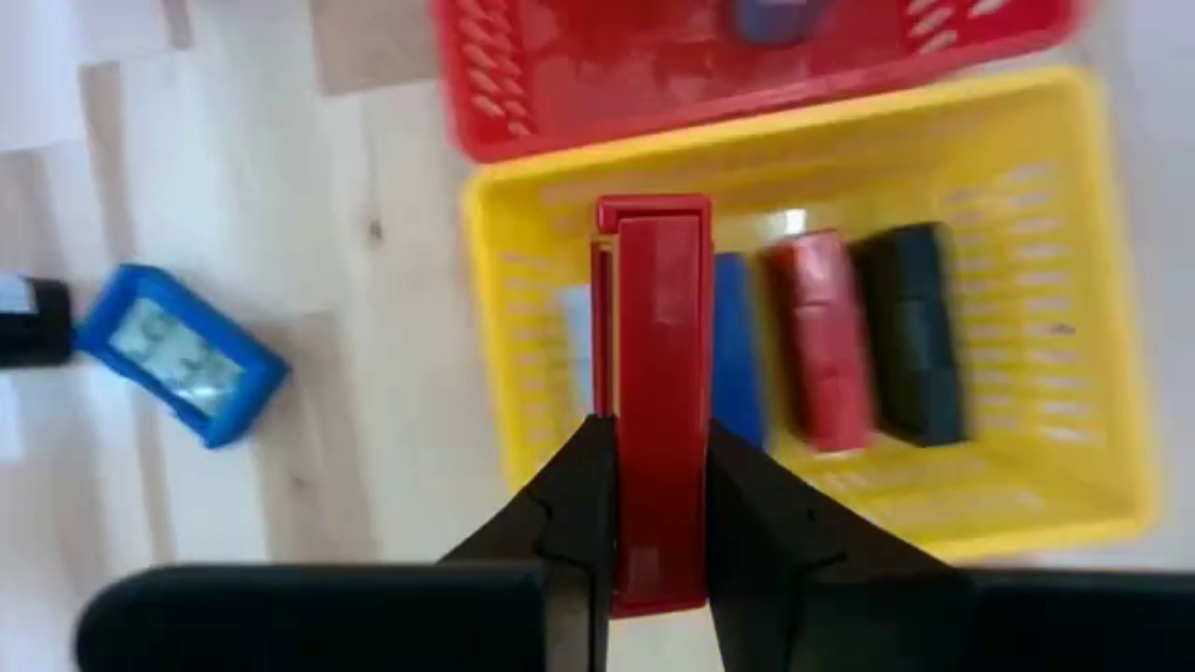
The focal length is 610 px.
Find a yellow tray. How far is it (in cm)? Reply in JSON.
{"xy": [1102, 280], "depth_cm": 14.4}
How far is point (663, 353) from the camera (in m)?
0.086
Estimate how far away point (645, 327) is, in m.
0.085
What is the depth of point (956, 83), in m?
0.145
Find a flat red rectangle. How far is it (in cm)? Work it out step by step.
Position in the image: (654, 318)
Endpoints: (652, 195), (652, 615)
Apparent size = 615 - 195 = 420 px
Physical size ≈ 6.1 cm
Distance from the camera = focal length * physical size / apparent size = 610 * 6.1 / 420 = 8.9 cm
